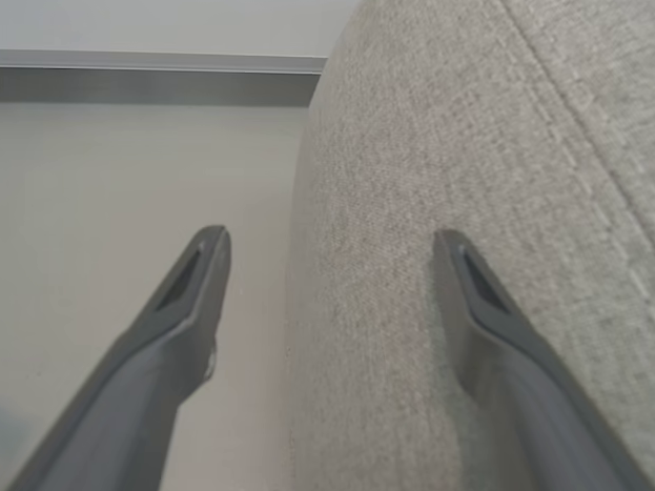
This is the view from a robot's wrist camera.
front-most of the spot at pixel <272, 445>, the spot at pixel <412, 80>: the spot at pixel <412, 80>
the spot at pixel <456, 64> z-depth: 12.4 centimetres
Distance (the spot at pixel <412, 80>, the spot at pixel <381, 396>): 8.0 centimetres
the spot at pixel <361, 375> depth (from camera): 12.3 centimetres
